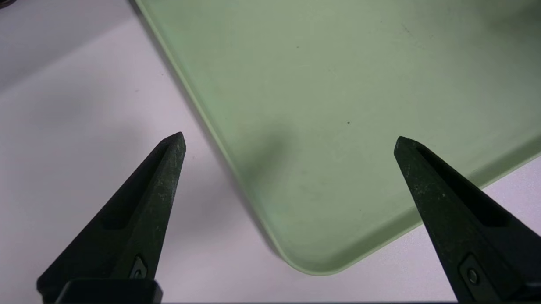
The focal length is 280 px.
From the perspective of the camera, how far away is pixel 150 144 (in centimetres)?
19.9

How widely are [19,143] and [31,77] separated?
0.047 metres

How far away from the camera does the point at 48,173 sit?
19.5 centimetres

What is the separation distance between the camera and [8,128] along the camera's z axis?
19.3 centimetres

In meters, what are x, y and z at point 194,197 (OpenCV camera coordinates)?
(-0.055, 0.033, 0.202)

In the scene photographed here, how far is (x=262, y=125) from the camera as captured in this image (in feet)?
0.664

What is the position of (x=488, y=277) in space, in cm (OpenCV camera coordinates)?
(5.6, 3.2, 7.2)

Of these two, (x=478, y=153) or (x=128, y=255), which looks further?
(x=478, y=153)

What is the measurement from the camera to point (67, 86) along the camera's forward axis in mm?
195

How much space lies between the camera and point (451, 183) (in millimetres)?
92

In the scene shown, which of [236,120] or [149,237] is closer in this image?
[149,237]

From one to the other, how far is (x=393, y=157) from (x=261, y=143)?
9.8 cm

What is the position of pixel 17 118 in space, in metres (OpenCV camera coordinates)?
(-0.177, -0.024, 0.193)

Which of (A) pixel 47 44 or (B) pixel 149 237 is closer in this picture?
(B) pixel 149 237

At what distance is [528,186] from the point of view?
0.710 ft

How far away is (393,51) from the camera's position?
206 millimetres

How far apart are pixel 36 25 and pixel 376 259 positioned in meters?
0.296

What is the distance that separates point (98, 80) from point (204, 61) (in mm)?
76

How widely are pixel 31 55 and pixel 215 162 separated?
0.484 ft

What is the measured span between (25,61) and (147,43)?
8.5cm

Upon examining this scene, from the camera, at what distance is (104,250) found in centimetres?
6.8
